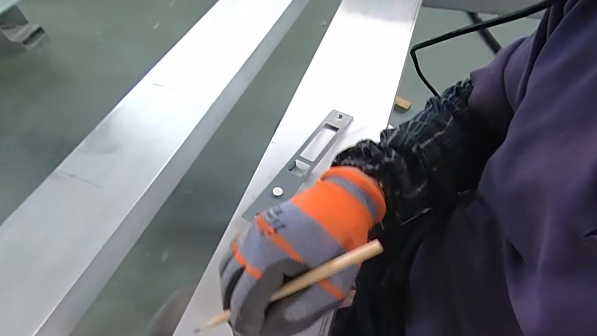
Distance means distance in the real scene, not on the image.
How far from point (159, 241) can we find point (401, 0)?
2.984 ft

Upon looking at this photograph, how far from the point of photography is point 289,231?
10.15 inches

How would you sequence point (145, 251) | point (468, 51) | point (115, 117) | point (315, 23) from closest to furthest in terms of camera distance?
point (115, 117) < point (315, 23) < point (145, 251) < point (468, 51)

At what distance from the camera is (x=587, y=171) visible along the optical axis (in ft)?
0.645

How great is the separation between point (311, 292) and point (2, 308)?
373 millimetres

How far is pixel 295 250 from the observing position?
25.5 cm

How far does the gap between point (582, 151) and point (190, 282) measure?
1.112 meters

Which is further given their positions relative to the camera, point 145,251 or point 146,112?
point 145,251

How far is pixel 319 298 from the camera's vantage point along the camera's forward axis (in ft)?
0.830

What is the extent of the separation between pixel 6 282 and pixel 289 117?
41.6 centimetres

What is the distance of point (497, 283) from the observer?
27.4cm

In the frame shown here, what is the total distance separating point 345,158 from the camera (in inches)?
13.23

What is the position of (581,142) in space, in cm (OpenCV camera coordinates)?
(16.8, -1.5, 21.1)

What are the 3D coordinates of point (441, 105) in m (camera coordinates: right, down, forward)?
(0.153, -0.067, 0.380)

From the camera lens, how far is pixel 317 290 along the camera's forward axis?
0.253 m

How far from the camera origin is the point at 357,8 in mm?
687

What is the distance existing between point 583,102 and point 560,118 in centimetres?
1.7

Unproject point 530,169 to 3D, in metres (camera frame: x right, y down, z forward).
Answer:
(0.158, 0.001, 0.242)

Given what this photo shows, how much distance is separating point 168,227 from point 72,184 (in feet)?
2.041

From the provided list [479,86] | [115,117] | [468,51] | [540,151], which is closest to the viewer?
[540,151]

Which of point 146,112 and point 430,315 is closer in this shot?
point 430,315

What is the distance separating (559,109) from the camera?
0.236 metres

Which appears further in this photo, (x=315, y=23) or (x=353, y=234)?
(x=315, y=23)
